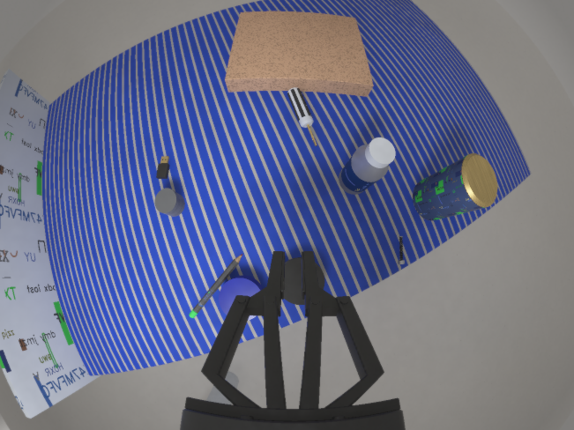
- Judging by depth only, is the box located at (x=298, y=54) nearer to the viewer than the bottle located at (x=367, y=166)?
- No
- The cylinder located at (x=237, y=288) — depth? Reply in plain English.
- Estimated at 26.9 centimeters.
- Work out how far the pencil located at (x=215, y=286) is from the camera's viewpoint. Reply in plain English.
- 28.9 centimeters.
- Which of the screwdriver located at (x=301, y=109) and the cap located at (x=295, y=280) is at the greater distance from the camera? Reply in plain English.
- The screwdriver is deeper.
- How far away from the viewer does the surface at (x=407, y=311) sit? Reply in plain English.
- Roughly 87.7 centimeters from the viewpoint.
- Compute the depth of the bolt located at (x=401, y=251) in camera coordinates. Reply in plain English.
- The camera is 30.3 centimeters from the bolt located at (x=401, y=251).
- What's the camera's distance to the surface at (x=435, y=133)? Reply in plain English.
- I'd say 34.3 centimeters.
